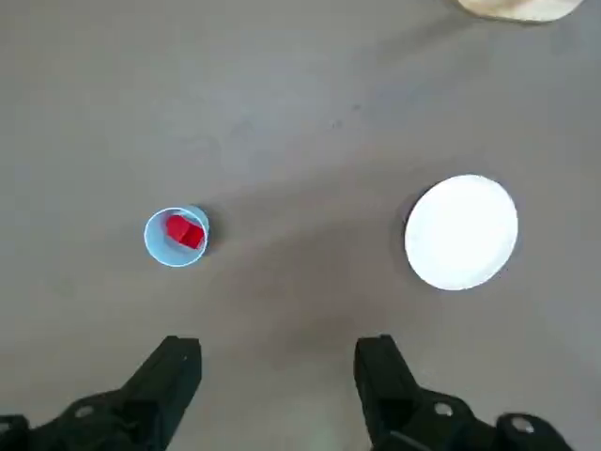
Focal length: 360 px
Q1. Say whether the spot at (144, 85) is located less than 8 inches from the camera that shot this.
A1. No.

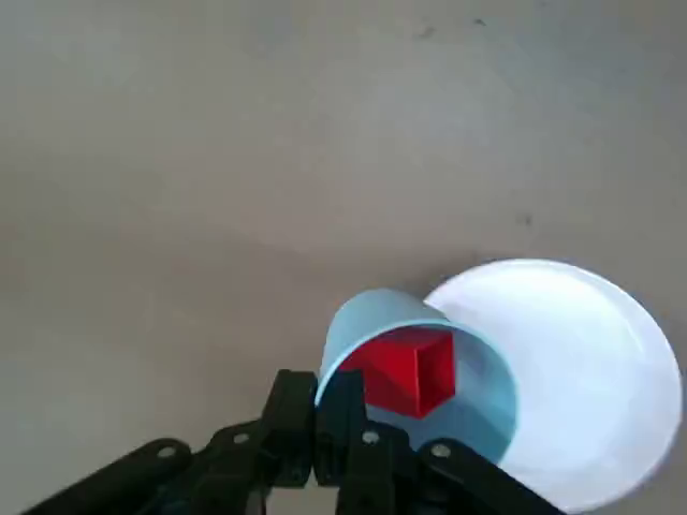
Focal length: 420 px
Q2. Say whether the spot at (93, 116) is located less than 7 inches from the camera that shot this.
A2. No.

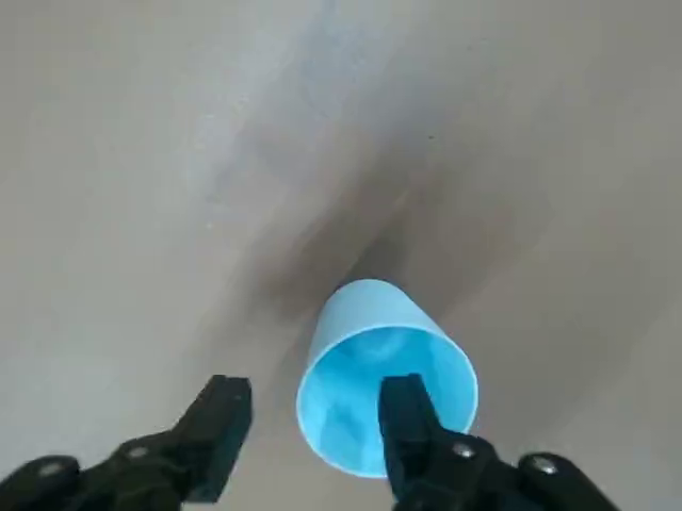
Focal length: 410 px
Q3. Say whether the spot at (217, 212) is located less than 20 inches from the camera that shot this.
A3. Yes.

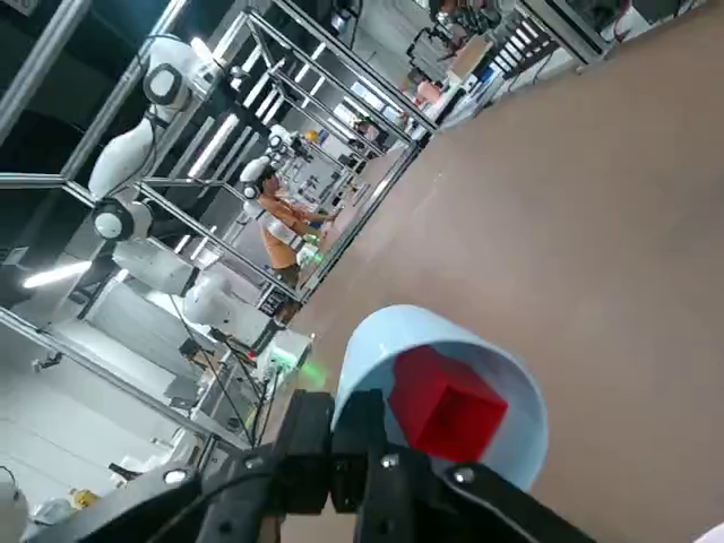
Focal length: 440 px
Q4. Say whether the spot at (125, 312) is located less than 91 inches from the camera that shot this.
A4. No.

